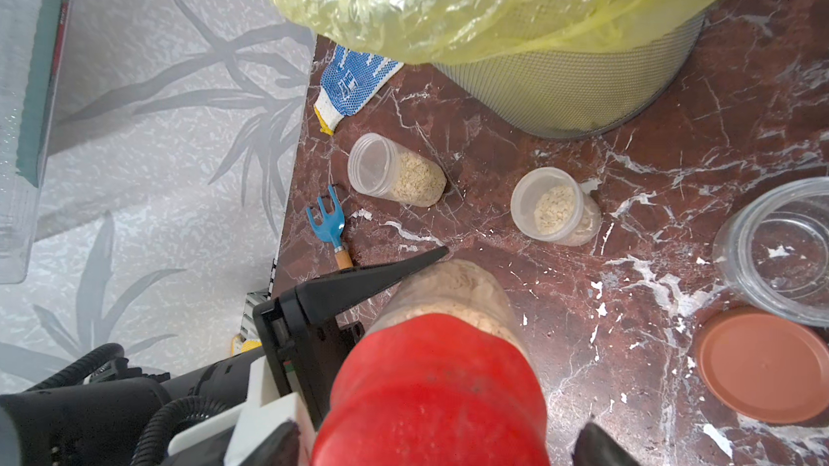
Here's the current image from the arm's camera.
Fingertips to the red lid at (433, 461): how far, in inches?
Approx. 0.8 inches.
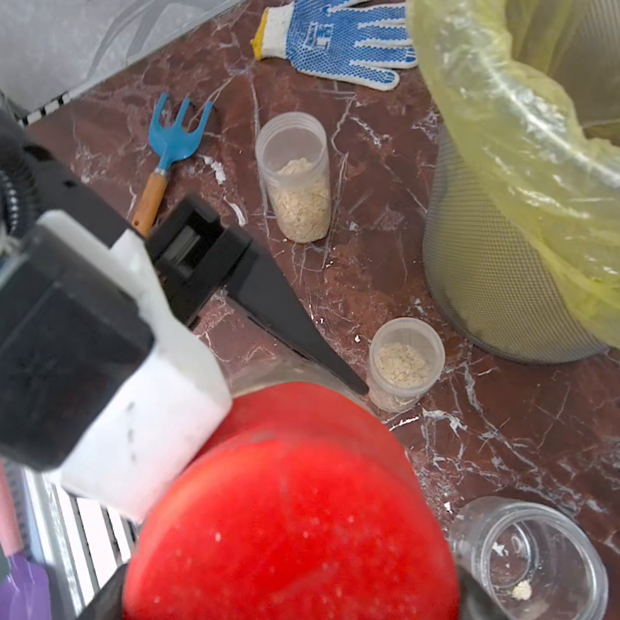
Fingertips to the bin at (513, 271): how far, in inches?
Approx. 9.9 inches.
